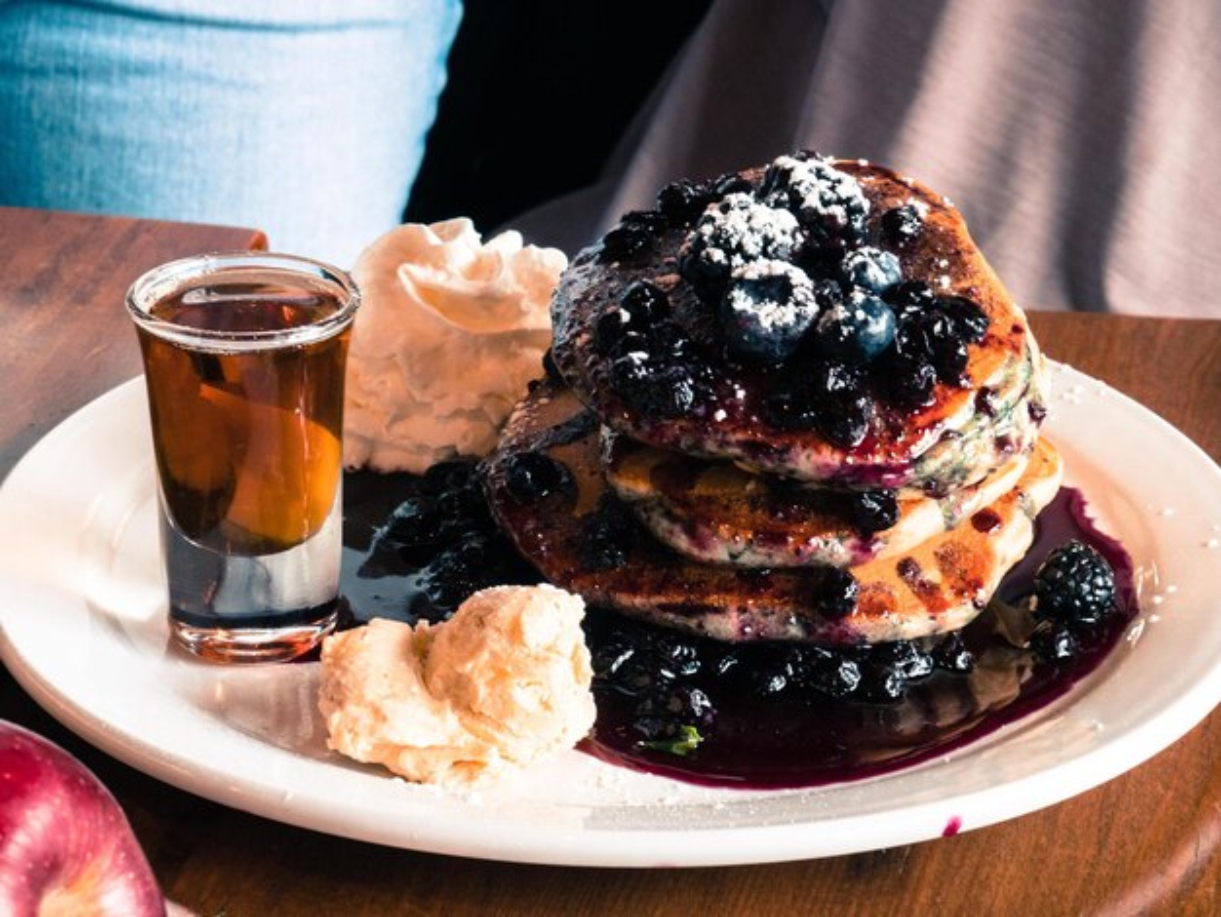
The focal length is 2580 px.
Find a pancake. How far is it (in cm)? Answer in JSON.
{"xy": [730, 590], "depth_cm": 51.9}
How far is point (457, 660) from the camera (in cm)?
47.8
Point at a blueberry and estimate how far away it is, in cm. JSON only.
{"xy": [767, 311], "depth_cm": 50.0}
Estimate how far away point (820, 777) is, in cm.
48.6
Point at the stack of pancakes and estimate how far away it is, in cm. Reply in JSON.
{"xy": [759, 473], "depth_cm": 51.7}
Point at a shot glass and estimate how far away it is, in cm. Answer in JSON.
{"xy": [248, 447], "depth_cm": 50.2}
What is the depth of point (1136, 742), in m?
0.484
